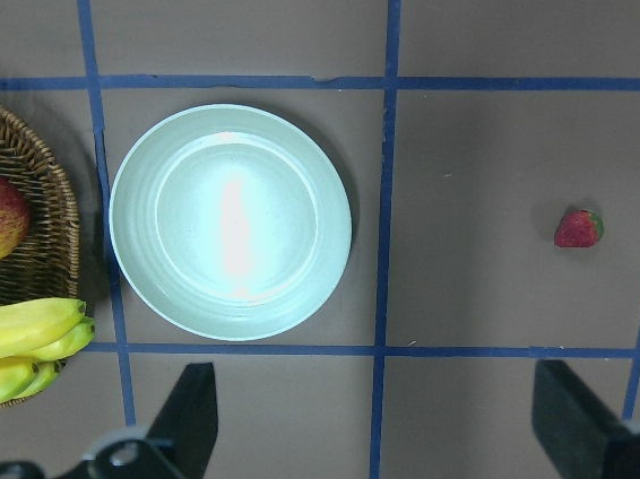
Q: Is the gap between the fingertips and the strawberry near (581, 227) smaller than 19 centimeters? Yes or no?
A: No
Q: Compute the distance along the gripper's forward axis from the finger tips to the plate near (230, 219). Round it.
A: Approx. 12 inches
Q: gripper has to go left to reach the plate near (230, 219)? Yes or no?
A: Yes
